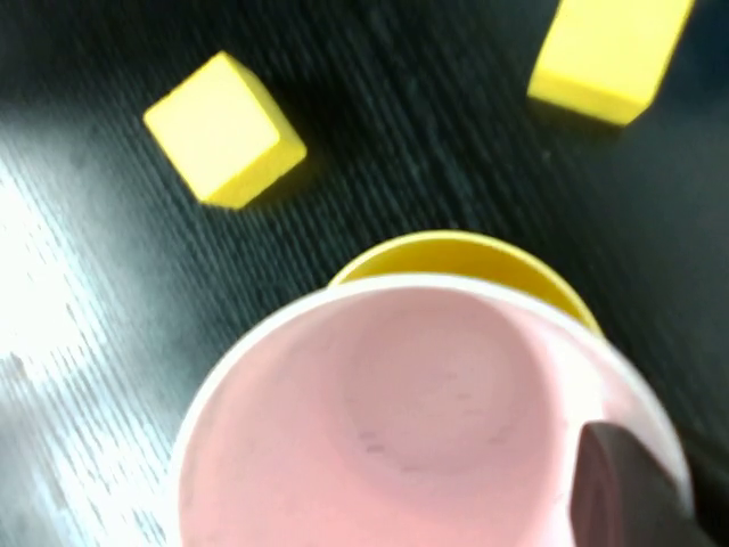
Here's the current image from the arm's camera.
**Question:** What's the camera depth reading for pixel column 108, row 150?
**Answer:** 280 millimeters

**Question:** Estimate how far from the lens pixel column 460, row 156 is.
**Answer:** 256 millimeters

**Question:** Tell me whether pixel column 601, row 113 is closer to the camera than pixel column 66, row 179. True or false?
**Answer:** true

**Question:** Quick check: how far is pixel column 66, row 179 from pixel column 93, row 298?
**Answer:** 50 millimeters

